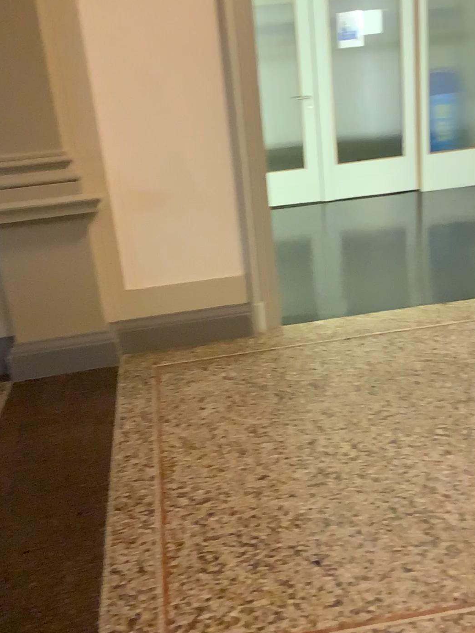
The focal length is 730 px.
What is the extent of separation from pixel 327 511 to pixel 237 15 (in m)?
2.34

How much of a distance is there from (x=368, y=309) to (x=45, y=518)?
2.29 metres

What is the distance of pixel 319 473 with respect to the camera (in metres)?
2.70

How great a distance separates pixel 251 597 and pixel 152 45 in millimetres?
2536

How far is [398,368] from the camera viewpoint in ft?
11.3

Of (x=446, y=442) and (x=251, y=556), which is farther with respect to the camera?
(x=446, y=442)

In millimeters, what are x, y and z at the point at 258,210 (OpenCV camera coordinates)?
(112, -568, 3850)

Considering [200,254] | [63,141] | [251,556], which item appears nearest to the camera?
[251,556]

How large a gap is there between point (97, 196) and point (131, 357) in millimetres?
859

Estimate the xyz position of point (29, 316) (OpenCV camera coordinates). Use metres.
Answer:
(-1.07, 0.00, 3.75)

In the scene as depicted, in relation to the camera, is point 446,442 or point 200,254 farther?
point 200,254

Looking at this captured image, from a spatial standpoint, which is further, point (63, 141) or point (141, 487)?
point (63, 141)

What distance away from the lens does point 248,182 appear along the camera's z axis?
3.77m

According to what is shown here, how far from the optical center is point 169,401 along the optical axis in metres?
3.36

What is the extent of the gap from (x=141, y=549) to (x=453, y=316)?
2266 mm

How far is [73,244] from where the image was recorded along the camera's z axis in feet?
12.0

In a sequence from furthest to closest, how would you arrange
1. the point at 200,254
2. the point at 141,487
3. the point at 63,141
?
the point at 200,254 → the point at 63,141 → the point at 141,487

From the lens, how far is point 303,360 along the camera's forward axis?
3.63m

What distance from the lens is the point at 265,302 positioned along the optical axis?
4.00 m

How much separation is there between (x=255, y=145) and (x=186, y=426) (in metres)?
1.53

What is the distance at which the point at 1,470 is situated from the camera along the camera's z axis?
2951mm

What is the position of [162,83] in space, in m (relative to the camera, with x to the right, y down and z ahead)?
(-0.37, -1.15, 3.53)

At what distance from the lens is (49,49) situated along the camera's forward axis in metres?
3.40
